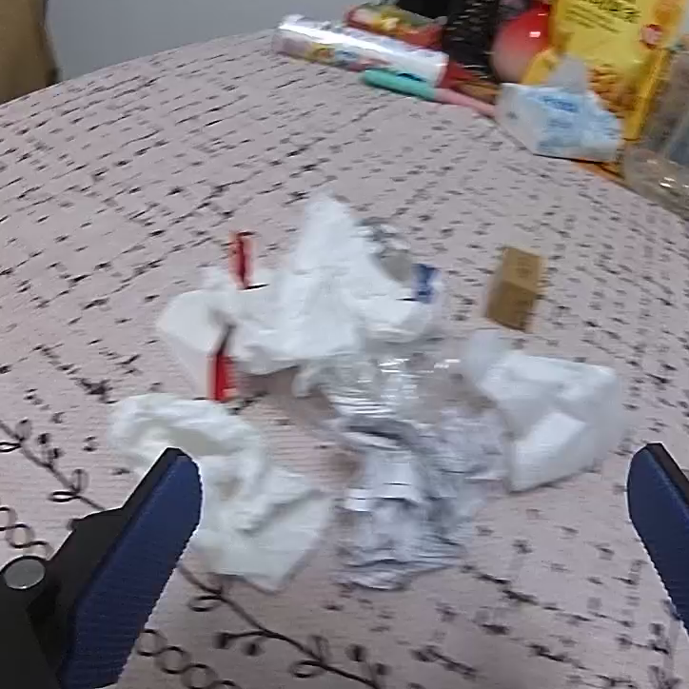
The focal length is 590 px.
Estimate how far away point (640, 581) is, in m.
0.243
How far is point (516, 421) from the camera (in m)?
0.243
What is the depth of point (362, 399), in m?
0.263
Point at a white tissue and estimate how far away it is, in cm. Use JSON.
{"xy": [265, 516], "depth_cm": 19.9}
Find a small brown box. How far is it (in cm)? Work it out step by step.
Pixel: (519, 275)
Opposite edges: (505, 325), (527, 251)
Size in pixels = sqrt((527 - 505)^2 + (325 - 251)^2) = 77 px
Actual size ≈ 5.1 cm
Depth = focal length * actual size / size in pixels = 590 * 5.1 / 77 = 39.1 cm
